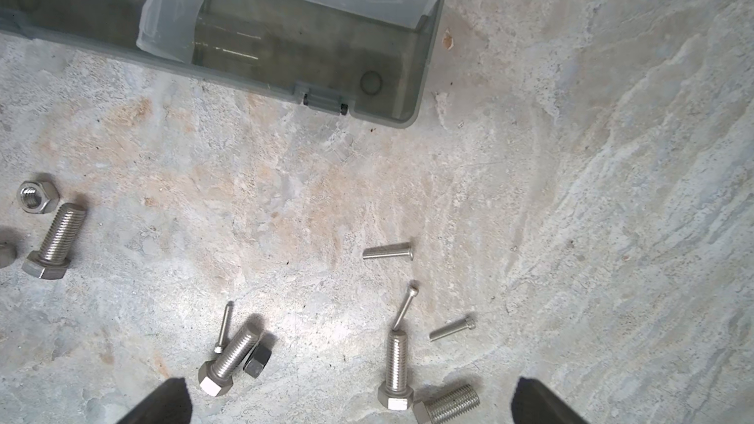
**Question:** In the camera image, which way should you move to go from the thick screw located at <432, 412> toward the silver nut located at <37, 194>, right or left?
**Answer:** left

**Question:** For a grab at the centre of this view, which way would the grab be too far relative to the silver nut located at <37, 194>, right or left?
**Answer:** right

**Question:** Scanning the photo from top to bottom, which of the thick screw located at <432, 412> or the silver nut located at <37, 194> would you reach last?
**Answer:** the thick screw

